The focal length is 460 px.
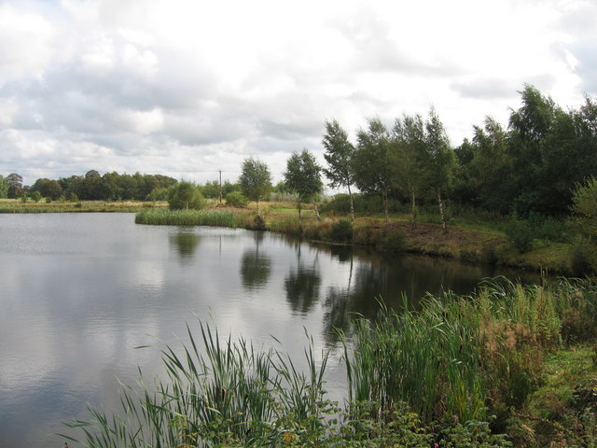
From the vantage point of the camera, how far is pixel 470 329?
23.3 feet

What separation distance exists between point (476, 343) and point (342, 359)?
9.80 feet

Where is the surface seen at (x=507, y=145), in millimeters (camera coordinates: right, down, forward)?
(14533, -5470, 32094)

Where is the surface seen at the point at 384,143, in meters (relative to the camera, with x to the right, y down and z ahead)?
(6.02, -5.63, 32.28)

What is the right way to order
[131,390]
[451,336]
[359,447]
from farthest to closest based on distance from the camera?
[131,390] → [451,336] → [359,447]

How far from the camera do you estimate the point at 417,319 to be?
8094 mm

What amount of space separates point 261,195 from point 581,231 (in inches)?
1479

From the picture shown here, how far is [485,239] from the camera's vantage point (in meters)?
24.6

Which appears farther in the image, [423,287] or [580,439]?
[423,287]

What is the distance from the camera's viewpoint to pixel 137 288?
1611 cm

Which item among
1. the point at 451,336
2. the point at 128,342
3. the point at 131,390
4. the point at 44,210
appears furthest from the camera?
the point at 44,210

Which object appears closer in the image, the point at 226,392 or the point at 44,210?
the point at 226,392

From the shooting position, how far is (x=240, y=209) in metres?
57.8

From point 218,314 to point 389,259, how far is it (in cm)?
1447

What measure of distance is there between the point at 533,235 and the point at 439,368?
17.9 meters

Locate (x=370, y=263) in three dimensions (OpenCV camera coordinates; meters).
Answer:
(3.68, 2.02, 23.52)

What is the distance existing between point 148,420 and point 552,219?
24.6 metres

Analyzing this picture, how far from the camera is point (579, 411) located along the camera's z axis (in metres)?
5.00

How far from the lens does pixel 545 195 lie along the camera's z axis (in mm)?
25812

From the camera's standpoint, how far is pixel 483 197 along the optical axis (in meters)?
31.9

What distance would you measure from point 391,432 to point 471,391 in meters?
1.23

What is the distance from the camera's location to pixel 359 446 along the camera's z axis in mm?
3977

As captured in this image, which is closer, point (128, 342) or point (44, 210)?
point (128, 342)
